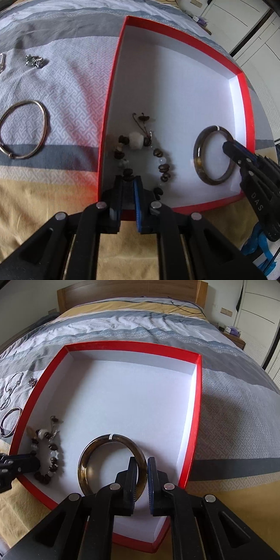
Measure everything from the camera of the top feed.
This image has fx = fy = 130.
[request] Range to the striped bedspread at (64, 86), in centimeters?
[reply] Around 11.9 cm.
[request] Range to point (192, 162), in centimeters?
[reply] Around 13.7 cm.
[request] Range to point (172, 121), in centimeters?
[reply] Around 14.2 cm.
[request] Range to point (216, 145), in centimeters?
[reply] Around 15.7 cm.
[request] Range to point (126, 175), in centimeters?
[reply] Around 10.9 cm.
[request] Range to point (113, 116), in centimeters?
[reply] Around 12.0 cm.
